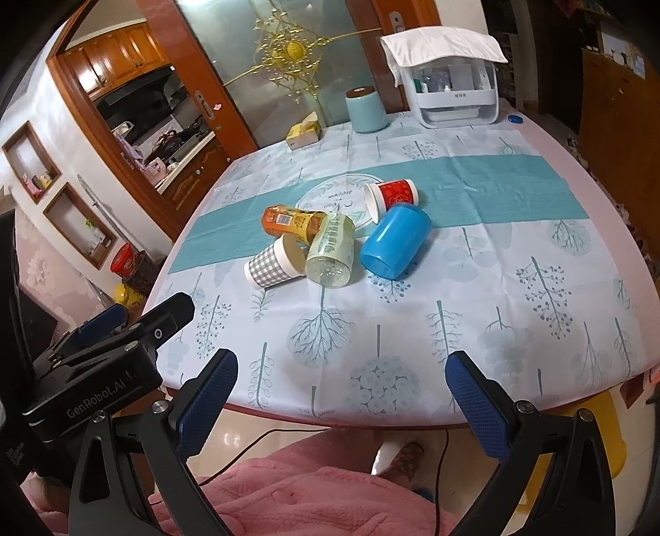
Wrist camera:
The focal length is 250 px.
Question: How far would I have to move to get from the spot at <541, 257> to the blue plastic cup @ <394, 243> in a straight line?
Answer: approx. 24.1 centimeters

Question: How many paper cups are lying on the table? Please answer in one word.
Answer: Two

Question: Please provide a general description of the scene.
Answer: Several cups and bottles lie together on a table covered with a white cloth printed with plants and a teal band. A teal container and a white caddy with a cloth over it stand towards the back. Beyond the table, a glass door with a wooden frame stands beside an opening to a kitchen.

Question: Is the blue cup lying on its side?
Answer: Yes, it is.

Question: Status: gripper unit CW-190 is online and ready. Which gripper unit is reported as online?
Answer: Unit CW-190

